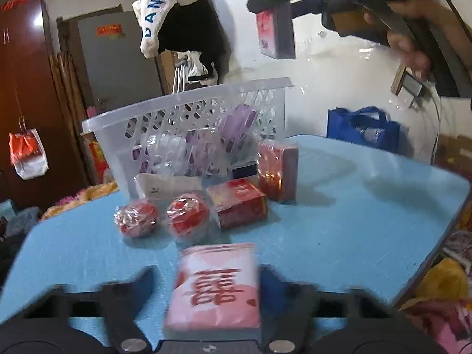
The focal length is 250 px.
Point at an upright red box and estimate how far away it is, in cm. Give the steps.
Position in the image: (278, 170)
Edge pixels: (275, 201), (279, 141)
Span in the image = √((279 − 275)² + (201 − 141)²) = 60 px
Real span ≈ 6.2 cm
Depth = focal length × real span ÷ span in the image = 250 × 6.2 ÷ 60 = 25.8 cm
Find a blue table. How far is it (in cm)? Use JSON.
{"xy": [359, 211], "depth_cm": 21.2}
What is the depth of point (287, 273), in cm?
16.8
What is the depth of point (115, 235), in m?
0.272
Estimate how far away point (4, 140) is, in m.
1.686
